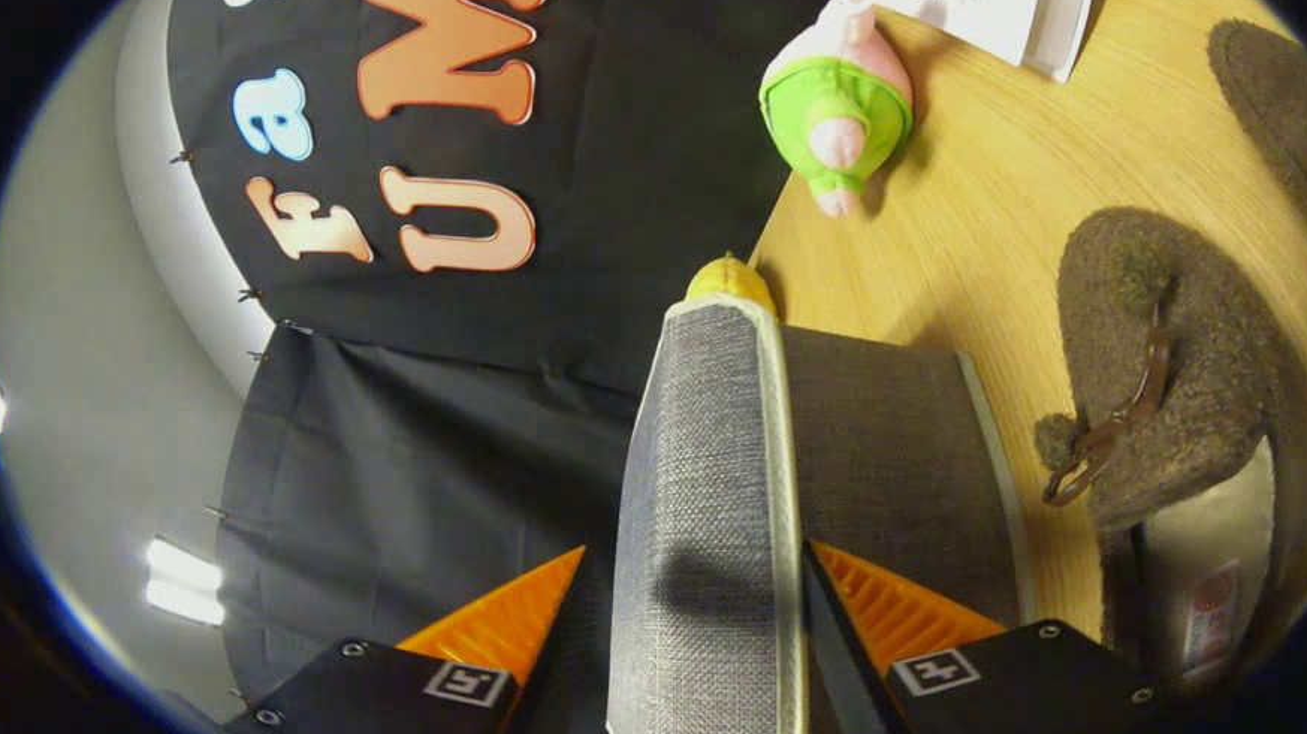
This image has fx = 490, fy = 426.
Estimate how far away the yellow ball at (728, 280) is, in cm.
56.9
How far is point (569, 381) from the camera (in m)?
1.139
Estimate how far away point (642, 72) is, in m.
0.547
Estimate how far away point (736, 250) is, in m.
0.821
